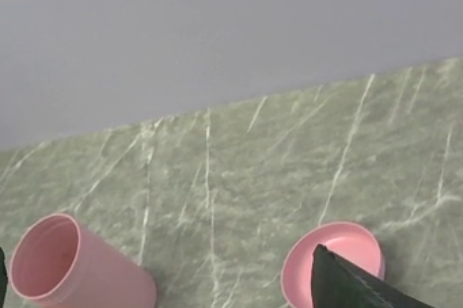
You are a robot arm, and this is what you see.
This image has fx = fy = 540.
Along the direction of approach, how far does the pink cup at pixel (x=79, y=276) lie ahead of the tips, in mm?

~220 mm

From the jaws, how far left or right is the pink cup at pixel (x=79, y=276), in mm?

99 mm to the left

